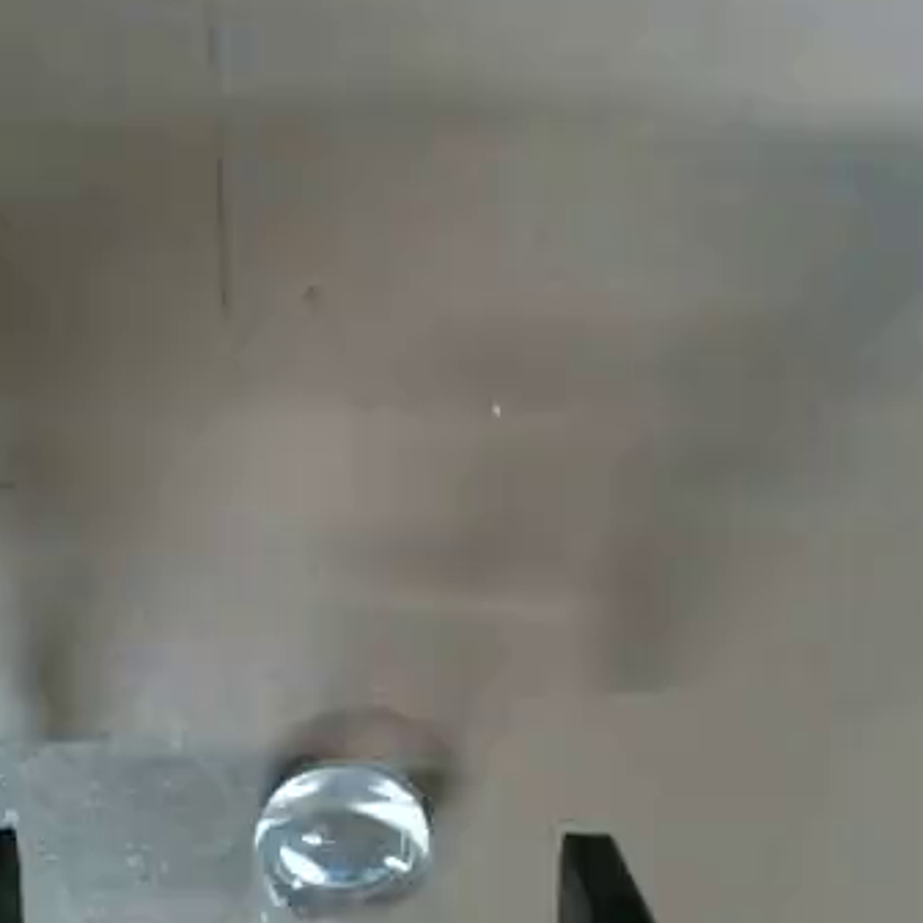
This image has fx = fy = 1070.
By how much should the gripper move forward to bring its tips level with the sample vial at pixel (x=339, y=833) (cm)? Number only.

1.2

